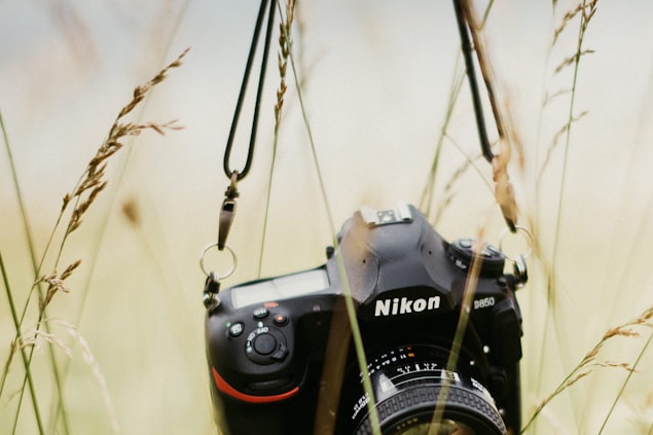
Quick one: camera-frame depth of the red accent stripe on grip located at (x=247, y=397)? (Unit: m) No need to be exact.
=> 0.52 m
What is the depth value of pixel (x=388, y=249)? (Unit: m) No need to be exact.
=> 0.51 m
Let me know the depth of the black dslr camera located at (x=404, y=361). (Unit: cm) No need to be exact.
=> 51 cm
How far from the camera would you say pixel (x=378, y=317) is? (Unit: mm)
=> 512 mm
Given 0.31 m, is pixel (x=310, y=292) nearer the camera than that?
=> nope
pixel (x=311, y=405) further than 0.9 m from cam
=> nope
